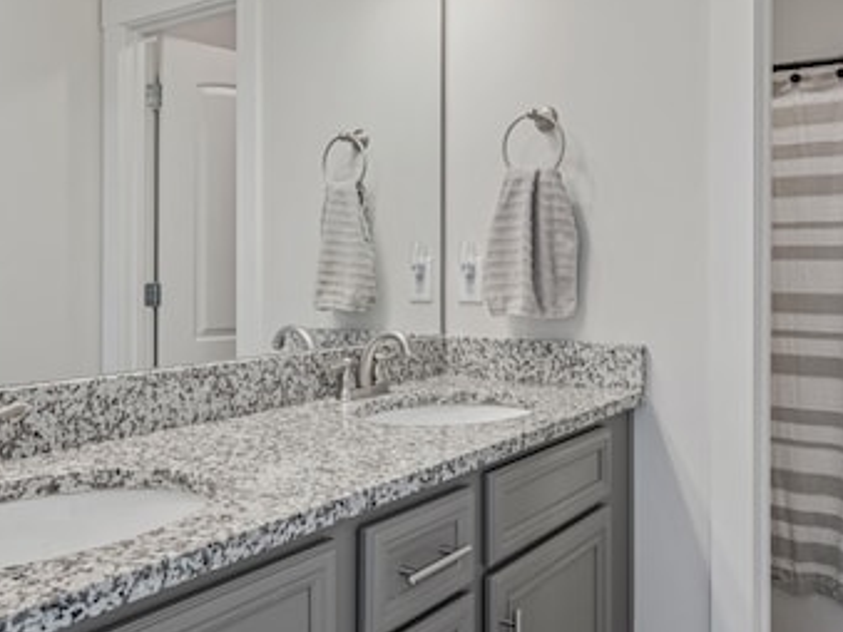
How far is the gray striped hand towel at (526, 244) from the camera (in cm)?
185.3
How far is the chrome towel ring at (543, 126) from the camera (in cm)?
191.7
